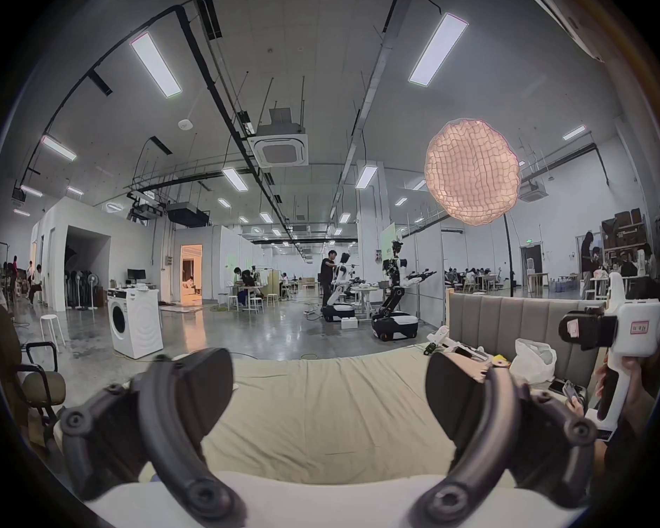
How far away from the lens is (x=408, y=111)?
12.668ft

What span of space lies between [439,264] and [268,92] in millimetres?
5077

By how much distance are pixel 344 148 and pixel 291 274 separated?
16.563 feet

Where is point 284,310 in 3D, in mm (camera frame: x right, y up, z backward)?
(-1361, -1409, -5783)

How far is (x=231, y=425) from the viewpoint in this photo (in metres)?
0.48

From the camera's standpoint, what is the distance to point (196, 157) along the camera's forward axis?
515.6 centimetres

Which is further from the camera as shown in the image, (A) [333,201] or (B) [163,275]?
(A) [333,201]

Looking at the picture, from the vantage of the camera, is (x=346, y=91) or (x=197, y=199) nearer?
(x=346, y=91)

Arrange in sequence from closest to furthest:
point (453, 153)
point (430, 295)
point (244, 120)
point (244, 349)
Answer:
point (453, 153) → point (244, 349) → point (430, 295) → point (244, 120)

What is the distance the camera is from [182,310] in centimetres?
482.1

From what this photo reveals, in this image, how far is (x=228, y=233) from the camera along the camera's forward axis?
6929 mm

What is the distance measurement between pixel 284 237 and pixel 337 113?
5.27 meters

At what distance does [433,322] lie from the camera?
308.9cm

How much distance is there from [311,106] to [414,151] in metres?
3.72

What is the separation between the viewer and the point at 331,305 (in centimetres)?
429.5

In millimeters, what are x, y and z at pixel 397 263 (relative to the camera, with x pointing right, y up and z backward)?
(1006, 8, -2882)

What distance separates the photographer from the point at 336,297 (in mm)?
4377

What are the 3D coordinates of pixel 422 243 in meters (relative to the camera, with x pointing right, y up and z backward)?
(1.735, 0.384, -3.462)

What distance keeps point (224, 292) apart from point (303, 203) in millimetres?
5000

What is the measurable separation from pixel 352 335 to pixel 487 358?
265.3cm

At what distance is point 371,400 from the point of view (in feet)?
2.24

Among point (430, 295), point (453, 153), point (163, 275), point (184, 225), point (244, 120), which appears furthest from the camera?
point (184, 225)
